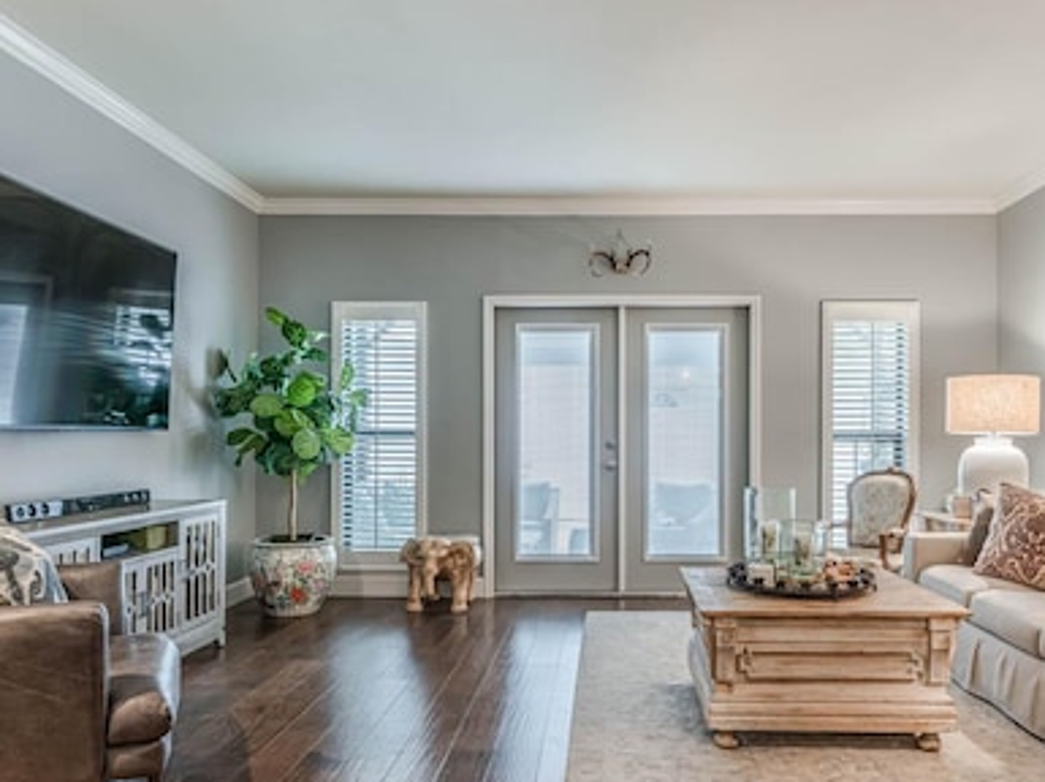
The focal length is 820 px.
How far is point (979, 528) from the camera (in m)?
4.102
